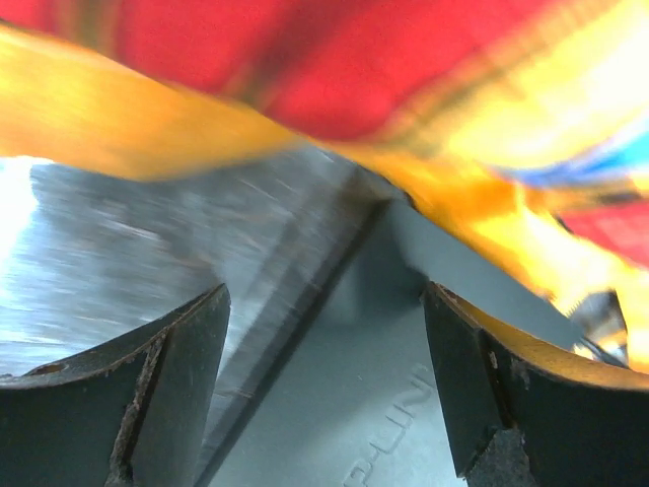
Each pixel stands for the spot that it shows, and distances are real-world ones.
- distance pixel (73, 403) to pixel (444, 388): 10.0 centimetres.
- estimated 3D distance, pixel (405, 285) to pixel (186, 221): 8.9 centimetres.
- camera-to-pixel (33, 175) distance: 11.6 centimetres.
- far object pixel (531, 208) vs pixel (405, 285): Pixel (405, 285).
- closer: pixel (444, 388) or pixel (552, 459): Pixel (552, 459).
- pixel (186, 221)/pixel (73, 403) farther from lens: Pixel (186, 221).
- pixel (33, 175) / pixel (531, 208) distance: 15.2 centimetres.
